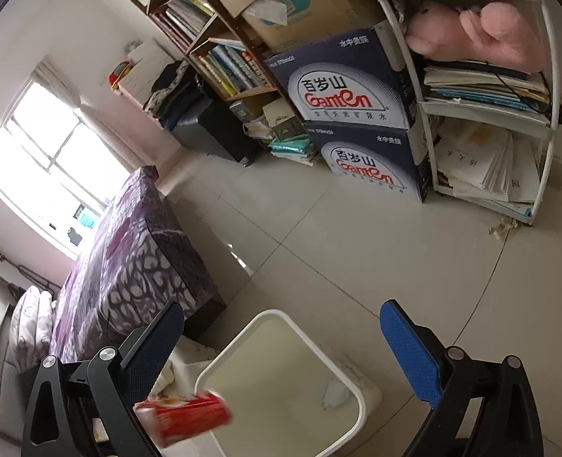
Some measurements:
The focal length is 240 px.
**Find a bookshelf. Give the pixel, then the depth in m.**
220,63, 0.789 m

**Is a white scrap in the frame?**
yes

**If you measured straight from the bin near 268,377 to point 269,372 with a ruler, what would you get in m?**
about 0.018 m

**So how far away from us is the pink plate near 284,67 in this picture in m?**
The camera can't see the pink plate from here.

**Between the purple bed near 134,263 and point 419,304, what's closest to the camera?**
point 419,304

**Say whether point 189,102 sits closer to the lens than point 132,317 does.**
no

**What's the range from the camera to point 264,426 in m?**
about 0.342 m

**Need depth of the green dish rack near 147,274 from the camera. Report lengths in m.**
I don't see any green dish rack in this image.

